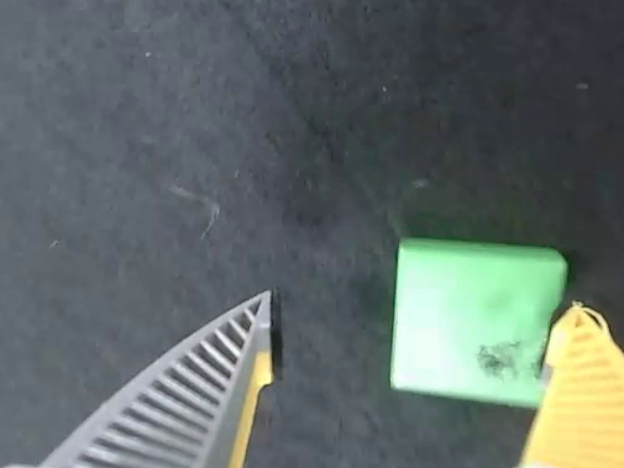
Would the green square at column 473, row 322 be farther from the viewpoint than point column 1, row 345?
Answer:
No.
